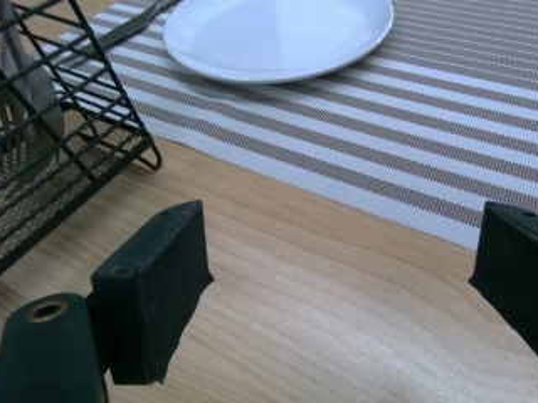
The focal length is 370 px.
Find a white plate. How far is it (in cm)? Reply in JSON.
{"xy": [242, 41], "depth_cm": 32.2}
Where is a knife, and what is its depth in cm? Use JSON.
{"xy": [115, 37], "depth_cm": 34.3}
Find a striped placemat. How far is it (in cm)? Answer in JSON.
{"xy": [414, 136], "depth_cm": 23.9}
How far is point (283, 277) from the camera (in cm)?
18.5
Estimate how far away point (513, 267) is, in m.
0.083
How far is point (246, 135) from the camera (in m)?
0.251
